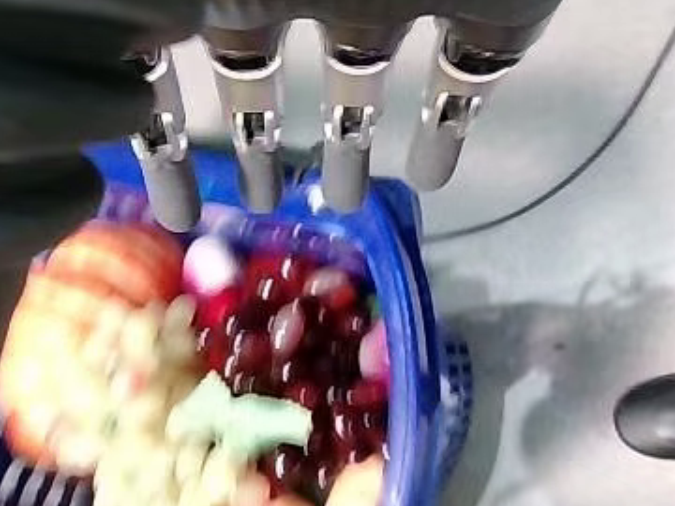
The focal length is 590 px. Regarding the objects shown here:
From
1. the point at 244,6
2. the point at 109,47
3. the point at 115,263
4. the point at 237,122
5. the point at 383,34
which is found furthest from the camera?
the point at 115,263

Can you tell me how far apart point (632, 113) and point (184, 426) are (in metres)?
0.53

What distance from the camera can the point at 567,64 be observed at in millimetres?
666

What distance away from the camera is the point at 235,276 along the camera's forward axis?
1.480 feet

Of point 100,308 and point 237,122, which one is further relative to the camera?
point 100,308

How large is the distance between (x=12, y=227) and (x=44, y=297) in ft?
1.40

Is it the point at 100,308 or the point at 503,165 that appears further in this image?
the point at 503,165

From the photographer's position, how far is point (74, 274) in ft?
1.48

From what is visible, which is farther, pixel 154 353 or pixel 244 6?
pixel 154 353

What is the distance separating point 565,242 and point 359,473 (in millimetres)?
353

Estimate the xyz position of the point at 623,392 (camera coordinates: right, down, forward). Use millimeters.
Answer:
(270, 134, 562)

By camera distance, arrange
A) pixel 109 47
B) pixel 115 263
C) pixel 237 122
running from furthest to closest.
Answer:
pixel 115 263 → pixel 237 122 → pixel 109 47

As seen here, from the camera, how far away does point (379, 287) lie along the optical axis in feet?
0.91

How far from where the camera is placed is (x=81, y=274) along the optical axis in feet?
1.48

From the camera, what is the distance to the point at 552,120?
0.66 meters

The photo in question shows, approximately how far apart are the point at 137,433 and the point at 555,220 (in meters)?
0.46

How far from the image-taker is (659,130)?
0.61m

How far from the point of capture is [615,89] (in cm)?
63.7

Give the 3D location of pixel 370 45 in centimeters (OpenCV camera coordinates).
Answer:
(0.6, -4.1, 12.9)

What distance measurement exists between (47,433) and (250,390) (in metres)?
0.16

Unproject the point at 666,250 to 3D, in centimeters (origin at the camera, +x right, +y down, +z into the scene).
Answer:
(30.8, 0.1, 58.2)

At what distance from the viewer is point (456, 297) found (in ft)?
2.15

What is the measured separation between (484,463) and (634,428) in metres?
0.15
